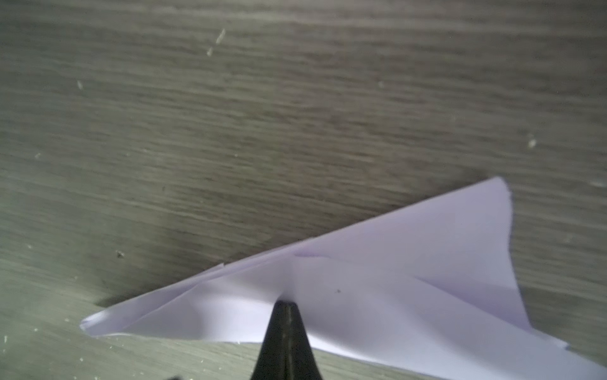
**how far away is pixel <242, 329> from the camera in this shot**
0.099 metres

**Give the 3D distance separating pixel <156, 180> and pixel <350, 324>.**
0.097 metres

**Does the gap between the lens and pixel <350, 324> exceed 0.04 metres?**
yep

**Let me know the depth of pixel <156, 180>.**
0.087 metres

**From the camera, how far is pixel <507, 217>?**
0.067 metres

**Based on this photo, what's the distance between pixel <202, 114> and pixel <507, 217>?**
0.105 metres

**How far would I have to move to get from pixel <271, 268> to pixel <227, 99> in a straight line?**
0.061 metres

